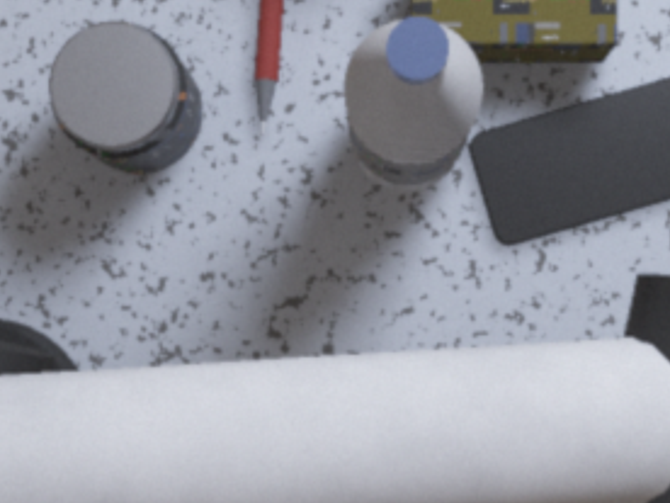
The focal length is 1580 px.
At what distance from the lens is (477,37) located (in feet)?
3.221

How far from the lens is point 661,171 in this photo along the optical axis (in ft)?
3.390

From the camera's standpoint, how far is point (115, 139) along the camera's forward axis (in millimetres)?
936

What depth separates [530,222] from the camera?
1.034 metres

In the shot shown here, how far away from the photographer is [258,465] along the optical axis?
2.078ft

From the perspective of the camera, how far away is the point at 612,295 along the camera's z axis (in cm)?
103.7

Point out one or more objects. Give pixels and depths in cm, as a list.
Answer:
- phone [600,159]: 103.5 cm
- jar [125,98]: 93.8 cm

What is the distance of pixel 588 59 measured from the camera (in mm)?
1032

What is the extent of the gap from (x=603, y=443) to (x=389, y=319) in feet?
1.257

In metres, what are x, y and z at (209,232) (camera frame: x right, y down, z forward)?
(-0.083, -0.013, 1.048)

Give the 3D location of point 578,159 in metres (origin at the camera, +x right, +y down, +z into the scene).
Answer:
(0.160, -0.061, 1.035)

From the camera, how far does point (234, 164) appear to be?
1050 millimetres
